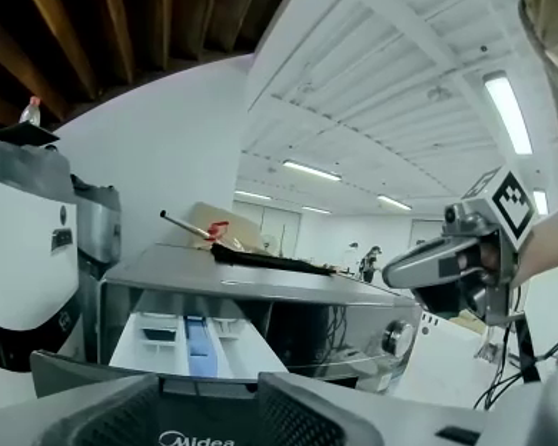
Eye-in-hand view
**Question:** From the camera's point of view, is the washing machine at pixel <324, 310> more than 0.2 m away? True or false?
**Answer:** true

